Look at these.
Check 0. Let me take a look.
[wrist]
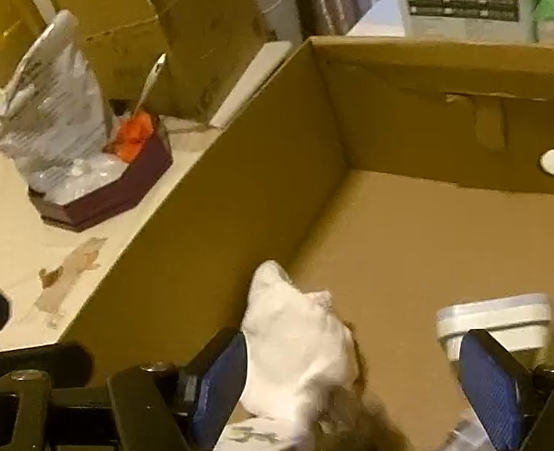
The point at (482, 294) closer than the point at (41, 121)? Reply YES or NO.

YES.

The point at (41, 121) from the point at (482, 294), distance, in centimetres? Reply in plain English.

About 98.2 cm apart.

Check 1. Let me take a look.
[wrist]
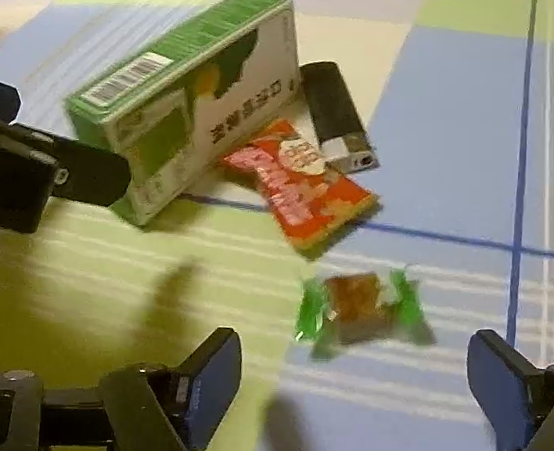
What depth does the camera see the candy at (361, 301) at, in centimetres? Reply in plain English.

Depth: 19.6 cm.

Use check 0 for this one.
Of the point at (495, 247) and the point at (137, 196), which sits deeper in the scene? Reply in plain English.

The farther one is the point at (137, 196).

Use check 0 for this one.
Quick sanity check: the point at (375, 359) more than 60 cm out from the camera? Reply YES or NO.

NO.

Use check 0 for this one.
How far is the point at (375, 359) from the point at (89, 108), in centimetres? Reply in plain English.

Somewhere around 94.3 cm.

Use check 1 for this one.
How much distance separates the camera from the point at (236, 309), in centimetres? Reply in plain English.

The point at (236, 309) sits about 21.5 cm away.

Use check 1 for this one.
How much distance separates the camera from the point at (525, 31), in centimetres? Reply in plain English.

Somewhere near 33.3 cm.

